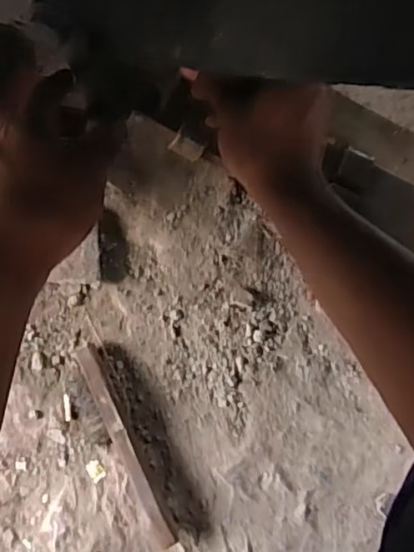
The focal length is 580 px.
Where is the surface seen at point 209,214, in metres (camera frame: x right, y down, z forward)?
(0.003, -0.078, 0.725)

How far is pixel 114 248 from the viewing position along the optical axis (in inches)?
29.39

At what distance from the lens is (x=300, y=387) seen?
27.28 inches

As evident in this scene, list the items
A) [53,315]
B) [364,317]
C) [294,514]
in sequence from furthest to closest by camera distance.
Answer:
[53,315] > [294,514] > [364,317]

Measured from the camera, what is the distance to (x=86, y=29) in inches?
13.62

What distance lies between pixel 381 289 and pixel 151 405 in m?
0.431

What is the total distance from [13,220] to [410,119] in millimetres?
639

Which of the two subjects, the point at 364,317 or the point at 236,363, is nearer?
the point at 364,317

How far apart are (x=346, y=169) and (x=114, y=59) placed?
8.28 inches

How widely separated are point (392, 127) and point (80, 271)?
44.6 centimetres

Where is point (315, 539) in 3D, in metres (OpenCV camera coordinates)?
(0.117, 0.281, 0.659)

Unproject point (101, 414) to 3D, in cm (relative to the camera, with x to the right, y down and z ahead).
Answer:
(-11.9, 15.5, 67.4)

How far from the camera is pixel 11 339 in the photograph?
286 millimetres

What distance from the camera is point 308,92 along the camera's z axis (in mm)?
362

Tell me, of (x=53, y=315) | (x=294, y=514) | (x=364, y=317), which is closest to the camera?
(x=364, y=317)

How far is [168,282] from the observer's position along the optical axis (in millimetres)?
724

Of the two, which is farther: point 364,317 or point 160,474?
point 160,474

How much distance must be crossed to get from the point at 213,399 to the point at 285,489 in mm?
123

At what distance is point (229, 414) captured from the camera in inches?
27.26

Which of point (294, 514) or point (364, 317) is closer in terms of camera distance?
point (364, 317)

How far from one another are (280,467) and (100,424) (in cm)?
21.0

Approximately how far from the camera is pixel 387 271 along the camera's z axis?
333mm

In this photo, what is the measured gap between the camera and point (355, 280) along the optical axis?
13.45 inches
